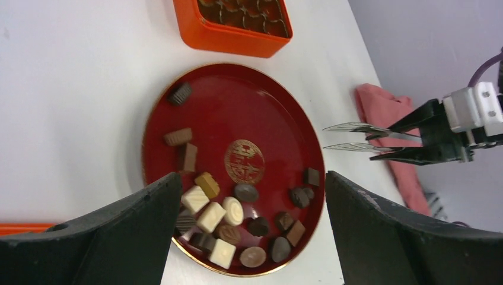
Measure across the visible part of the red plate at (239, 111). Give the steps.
Physical size ≈ 29.2 cm
Edge pixels: (189, 71), (282, 266)
Size in pixels = √((282 − 189)² + (266 − 71)²) = 216 px
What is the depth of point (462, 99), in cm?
25.4
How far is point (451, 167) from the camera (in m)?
0.72
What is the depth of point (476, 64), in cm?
63.0
